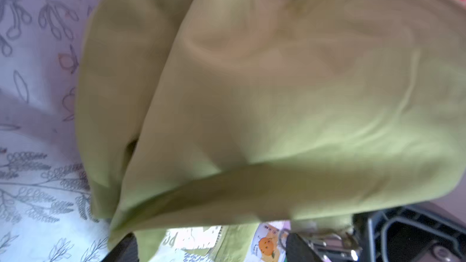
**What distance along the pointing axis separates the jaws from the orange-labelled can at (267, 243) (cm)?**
About 20.8cm.

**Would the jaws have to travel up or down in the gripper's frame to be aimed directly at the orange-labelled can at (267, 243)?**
Down.

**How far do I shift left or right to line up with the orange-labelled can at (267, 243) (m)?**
Right 0.117m.

